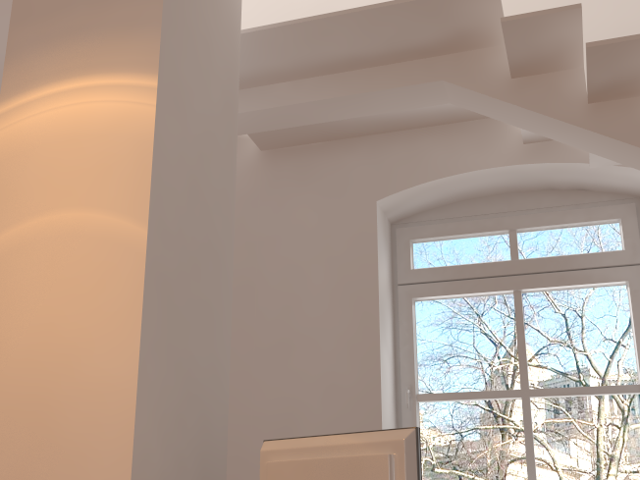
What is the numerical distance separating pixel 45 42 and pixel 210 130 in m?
0.67

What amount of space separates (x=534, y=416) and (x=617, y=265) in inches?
75.4

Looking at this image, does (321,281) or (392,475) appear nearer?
(392,475)

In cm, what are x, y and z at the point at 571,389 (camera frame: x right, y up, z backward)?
(123, -73, -435)

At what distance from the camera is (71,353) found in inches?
103

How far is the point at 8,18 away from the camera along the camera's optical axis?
4334 mm

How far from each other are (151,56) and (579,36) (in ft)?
5.75

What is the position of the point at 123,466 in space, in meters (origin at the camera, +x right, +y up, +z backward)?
(-0.56, -0.65, -2.44)

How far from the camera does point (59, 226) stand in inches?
110

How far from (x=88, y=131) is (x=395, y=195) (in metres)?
2.10

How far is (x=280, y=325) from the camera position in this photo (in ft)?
14.9

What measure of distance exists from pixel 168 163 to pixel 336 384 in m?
1.86

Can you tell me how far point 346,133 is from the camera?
186 inches

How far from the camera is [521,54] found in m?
3.70

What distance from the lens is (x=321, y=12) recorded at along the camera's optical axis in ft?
16.8

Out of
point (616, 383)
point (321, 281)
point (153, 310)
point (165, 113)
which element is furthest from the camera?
point (616, 383)

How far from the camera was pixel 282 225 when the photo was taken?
186 inches

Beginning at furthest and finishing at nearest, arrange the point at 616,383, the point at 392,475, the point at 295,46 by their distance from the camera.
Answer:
the point at 616,383 > the point at 295,46 > the point at 392,475

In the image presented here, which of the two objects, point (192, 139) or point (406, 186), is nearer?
point (192, 139)

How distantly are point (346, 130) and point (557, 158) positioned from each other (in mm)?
1090

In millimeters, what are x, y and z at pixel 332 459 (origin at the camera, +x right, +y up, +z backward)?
(33, -593, -2342)

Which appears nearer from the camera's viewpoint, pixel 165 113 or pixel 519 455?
pixel 165 113

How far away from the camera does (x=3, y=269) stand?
279 centimetres
